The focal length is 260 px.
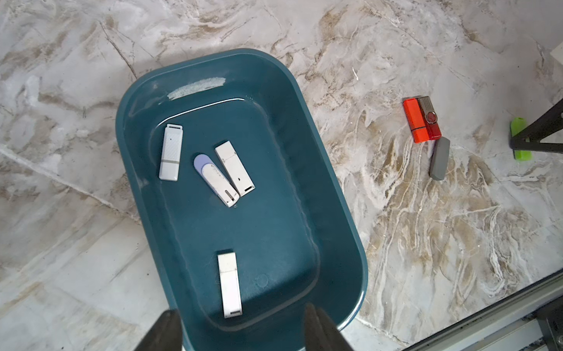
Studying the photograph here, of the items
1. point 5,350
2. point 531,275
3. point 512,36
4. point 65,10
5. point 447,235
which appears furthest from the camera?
point 512,36

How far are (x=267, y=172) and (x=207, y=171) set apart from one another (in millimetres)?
68

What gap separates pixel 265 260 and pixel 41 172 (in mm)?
231

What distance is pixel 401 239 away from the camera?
13.18 inches

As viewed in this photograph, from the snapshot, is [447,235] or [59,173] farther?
[447,235]

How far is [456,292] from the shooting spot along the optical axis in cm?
34.9

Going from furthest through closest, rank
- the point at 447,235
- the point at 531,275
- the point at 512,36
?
the point at 512,36, the point at 531,275, the point at 447,235

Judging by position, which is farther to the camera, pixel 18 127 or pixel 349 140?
pixel 349 140

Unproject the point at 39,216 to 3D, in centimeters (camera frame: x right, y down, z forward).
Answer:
(-22.2, 3.5, 21.0)

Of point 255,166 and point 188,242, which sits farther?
point 255,166

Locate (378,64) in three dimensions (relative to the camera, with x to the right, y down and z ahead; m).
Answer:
(0.125, -0.139, 0.367)

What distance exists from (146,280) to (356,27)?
38.4 cm

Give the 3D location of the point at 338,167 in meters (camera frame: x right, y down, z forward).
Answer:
(0.065, -0.009, 0.322)

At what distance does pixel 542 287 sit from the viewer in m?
0.390

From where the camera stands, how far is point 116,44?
0.837 ft

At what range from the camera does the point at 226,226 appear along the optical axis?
0.263 metres

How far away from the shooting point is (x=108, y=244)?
0.226m

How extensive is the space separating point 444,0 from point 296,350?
1.615 ft

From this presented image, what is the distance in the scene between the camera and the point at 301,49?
331mm

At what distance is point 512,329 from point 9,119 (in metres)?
0.605

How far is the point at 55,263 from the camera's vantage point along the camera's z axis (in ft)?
0.686

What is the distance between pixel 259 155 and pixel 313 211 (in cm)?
8.1

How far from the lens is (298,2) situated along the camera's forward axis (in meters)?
0.341
